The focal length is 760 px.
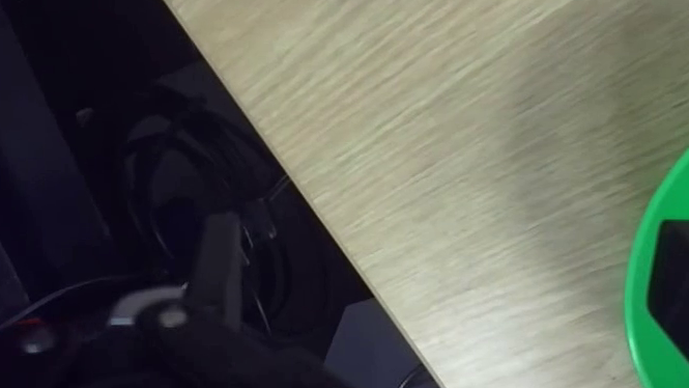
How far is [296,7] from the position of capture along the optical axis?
0.297 metres

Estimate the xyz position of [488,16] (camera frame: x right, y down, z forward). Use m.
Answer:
(0.054, -0.067, 0.285)

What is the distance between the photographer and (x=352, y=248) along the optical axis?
0.325 metres

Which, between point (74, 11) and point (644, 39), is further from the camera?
point (74, 11)

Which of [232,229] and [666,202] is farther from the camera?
[666,202]

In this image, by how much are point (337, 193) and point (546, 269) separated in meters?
0.090

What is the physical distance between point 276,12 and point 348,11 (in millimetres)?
29

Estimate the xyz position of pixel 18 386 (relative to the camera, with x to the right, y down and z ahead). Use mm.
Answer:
(-42, 24, 97)

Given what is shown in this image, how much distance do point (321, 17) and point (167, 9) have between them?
76 mm

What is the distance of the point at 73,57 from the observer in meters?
0.312

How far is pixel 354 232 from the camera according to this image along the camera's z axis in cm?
32.4

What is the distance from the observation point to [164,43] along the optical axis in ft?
1.094

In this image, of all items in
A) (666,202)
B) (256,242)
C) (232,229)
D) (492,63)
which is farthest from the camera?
(256,242)

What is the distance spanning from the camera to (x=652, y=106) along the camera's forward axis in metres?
0.286

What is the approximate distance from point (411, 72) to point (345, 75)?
1.04 inches

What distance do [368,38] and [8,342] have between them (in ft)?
0.707

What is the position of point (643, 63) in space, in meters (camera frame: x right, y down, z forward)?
(0.109, -0.048, 0.281)

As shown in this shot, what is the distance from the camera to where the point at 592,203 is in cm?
30.2

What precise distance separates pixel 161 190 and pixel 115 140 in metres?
0.033

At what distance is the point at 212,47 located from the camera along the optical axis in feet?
1.011

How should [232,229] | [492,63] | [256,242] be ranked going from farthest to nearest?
[256,242] > [492,63] > [232,229]

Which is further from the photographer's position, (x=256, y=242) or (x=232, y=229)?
(x=256, y=242)

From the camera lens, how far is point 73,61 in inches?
12.29
